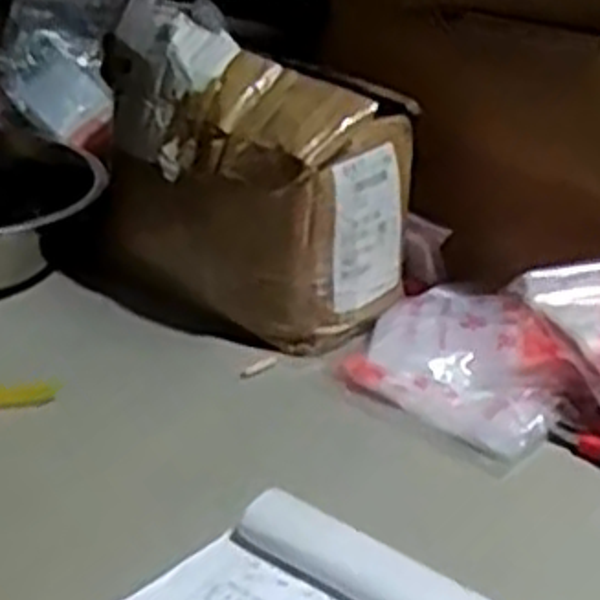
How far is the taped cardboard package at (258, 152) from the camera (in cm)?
79.6
